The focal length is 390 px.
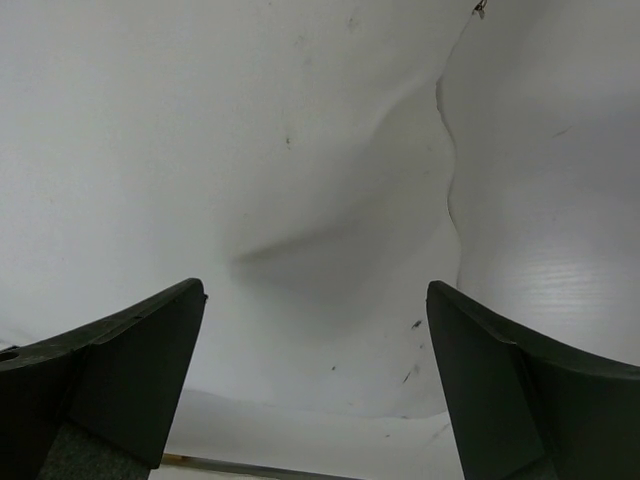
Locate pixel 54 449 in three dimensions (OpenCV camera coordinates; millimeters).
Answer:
(-50, 39, 71)

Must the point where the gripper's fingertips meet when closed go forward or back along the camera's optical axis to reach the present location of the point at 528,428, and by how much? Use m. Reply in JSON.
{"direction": "back", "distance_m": 0.076}

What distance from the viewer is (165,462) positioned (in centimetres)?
52.1

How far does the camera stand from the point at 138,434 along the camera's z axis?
0.326 feet

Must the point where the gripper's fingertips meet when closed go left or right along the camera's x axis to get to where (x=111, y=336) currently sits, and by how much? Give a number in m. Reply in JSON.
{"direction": "left", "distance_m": 0.044}

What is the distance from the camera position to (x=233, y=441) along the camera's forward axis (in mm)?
461

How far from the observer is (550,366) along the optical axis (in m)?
0.07

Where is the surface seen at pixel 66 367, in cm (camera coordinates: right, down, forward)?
(-4.9, 2.4, 7.3)

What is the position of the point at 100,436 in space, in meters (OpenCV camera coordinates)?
(-0.049, 0.043, 0.083)

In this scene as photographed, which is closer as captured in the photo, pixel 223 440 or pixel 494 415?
pixel 494 415

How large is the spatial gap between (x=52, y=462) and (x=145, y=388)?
3.2 cm

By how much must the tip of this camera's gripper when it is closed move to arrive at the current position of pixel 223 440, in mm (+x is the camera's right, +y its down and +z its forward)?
(-121, 225, 318)

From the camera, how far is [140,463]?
101mm

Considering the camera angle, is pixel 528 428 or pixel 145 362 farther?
pixel 145 362

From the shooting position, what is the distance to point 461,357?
110mm

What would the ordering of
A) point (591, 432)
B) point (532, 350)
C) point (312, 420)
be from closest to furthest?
point (591, 432), point (532, 350), point (312, 420)

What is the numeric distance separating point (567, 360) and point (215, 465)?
20.67 inches

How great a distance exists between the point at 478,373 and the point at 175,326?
3.52 inches

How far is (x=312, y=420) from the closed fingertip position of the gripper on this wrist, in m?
0.31

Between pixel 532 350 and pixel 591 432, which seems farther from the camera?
pixel 532 350

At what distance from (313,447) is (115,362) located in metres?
0.39

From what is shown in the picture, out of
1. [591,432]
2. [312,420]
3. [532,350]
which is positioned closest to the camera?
[591,432]

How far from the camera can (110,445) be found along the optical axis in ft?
0.28

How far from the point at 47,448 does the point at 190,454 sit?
1.666 feet

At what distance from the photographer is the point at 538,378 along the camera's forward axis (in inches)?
2.77

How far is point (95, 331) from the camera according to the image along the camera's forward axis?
92mm
